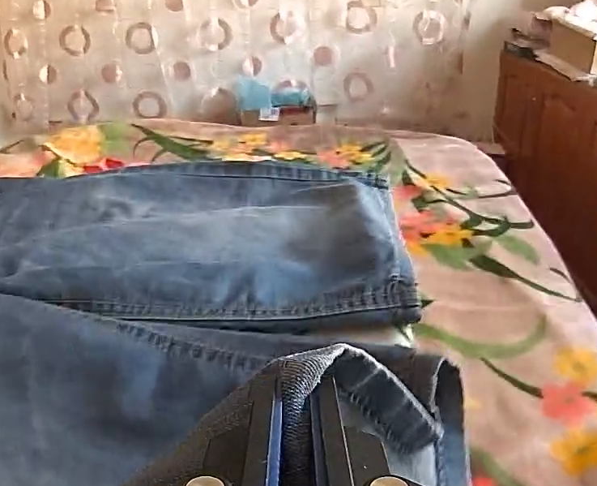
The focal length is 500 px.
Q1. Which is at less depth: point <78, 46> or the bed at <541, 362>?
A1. the bed at <541, 362>

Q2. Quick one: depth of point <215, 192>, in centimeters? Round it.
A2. around 46 cm

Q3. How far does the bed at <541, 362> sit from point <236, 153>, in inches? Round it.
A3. around 38 in

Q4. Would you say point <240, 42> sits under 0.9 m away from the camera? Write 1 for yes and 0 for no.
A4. 0

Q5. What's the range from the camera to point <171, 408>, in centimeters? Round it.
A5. around 22 cm

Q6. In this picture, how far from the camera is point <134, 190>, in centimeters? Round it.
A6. around 45 cm

